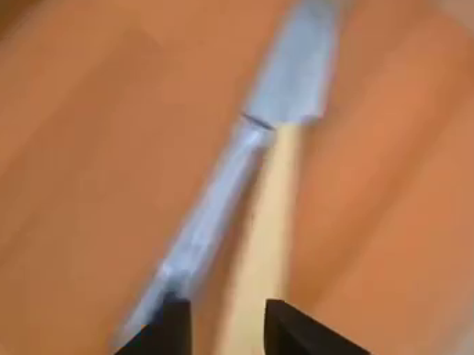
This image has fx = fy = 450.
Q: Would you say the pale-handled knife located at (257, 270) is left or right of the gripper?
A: right
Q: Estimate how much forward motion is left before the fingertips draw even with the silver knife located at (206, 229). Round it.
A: 6 cm
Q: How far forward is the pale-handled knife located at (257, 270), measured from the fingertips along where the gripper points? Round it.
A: 6 cm
